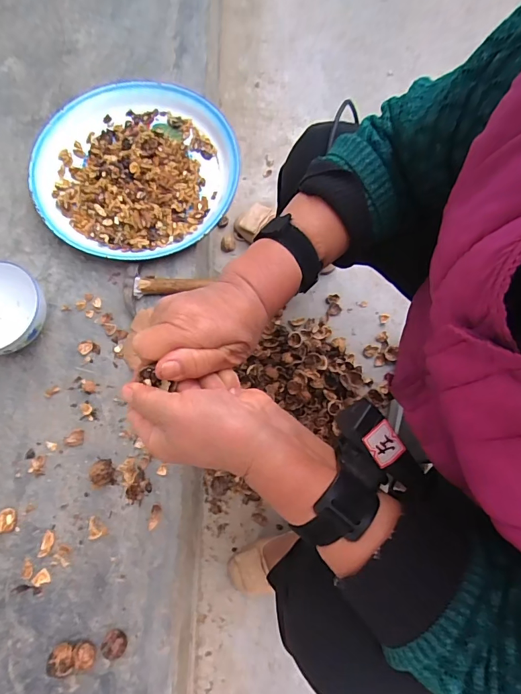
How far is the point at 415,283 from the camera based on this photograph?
526 millimetres

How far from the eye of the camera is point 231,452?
272 millimetres

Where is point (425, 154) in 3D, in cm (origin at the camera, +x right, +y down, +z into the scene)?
(13.0, -15.2, 32.3)

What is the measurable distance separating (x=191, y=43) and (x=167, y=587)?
993 mm

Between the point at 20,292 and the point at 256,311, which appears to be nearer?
the point at 256,311

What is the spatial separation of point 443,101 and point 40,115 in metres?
0.77

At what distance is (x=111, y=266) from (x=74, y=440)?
0.941 feet

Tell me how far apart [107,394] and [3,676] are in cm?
39.0

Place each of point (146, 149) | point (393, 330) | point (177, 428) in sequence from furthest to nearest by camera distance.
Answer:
point (393, 330) > point (146, 149) > point (177, 428)

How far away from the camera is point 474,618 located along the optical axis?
24.5 cm

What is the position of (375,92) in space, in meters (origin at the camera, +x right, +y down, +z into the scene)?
(0.292, -0.646, 1.042)

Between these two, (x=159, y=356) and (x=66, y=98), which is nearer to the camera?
(x=159, y=356)

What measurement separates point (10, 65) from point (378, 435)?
98.3cm

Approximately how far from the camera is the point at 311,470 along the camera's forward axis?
276 millimetres

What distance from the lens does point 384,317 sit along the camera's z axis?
892 mm

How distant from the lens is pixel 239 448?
270mm

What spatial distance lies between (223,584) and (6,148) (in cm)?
89.3

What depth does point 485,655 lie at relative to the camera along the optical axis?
24.1 cm

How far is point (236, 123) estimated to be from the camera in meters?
1.02

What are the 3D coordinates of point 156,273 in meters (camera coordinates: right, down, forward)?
(-0.174, -0.122, 0.683)

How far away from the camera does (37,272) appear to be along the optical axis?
68.8 cm

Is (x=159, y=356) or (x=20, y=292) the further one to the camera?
(x=20, y=292)

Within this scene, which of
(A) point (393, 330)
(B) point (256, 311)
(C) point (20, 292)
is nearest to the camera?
(B) point (256, 311)
